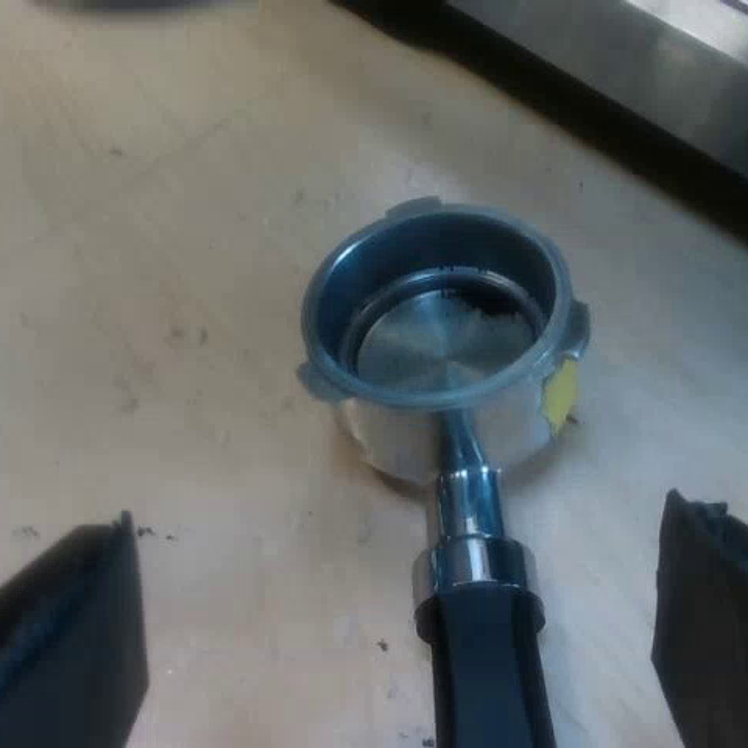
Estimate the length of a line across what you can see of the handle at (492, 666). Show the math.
Physical span ~ 2.0 cm
Opposite edges: (433, 672), (539, 663)
Apparent span = sqrt((539 - 433)**2 + (672 - 663)**2) = 106 px
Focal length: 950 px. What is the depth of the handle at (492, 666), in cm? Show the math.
Depth = focal length * physical span / apparent span = 950 * 2.0 / 106 = 17.9 cm
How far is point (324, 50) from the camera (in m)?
0.323
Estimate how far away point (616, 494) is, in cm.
22.6
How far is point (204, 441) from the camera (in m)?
0.235
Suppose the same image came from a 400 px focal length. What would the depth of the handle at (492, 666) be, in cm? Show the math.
Depth = focal length * physical span / apparent span = 400 * 2.0 / 106 = 7.5 cm
